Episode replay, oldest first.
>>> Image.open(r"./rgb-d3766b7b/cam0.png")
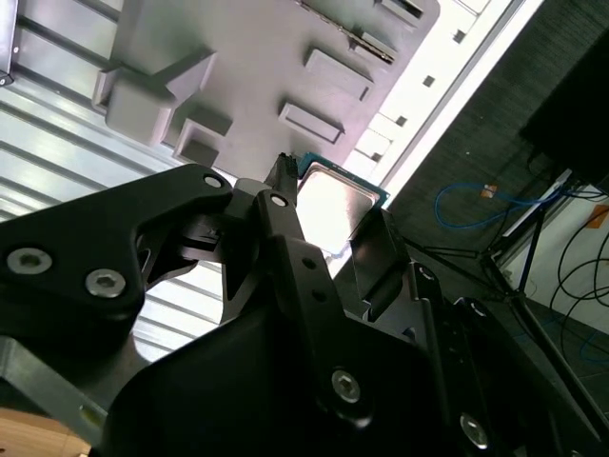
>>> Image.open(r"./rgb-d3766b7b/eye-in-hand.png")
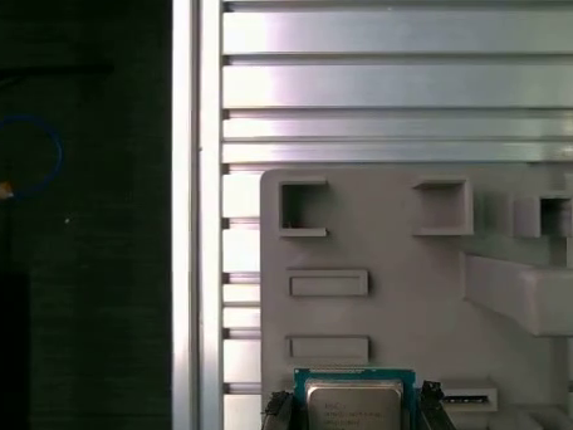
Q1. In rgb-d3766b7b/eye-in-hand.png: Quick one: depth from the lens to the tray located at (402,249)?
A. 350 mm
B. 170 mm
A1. A. 350 mm

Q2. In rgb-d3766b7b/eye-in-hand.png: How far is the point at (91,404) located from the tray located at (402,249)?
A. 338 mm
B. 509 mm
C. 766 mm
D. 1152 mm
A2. D. 1152 mm

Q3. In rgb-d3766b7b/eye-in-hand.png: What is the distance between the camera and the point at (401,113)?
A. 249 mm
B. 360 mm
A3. B. 360 mm

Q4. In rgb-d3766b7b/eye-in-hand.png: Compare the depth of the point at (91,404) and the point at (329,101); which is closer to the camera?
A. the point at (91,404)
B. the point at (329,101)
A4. B. the point at (329,101)

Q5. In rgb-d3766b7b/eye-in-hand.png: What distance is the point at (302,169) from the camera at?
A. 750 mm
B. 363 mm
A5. B. 363 mm

